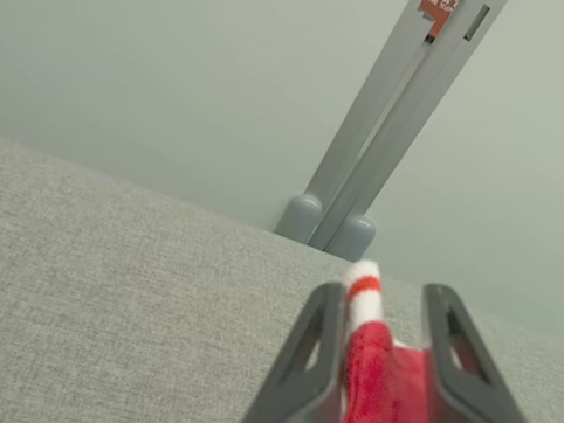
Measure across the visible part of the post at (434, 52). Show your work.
Actual span ≈ 8.0 cm
Edges: (393, 28), (462, 69)
Span in the image = √((462 − 393)² + (69 − 28)²) = 80 px
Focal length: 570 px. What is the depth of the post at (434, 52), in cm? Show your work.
Depth = focal length × actual span / span in the image = 570 × 8.0 / 80 = 57.0 cm
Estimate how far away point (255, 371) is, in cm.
25.7
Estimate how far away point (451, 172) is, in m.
0.65
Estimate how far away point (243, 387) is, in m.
0.25
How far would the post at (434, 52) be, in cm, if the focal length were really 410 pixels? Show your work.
Depth = focal length × actual span / span in the image = 410 × 8.0 / 80 = 41.0 cm
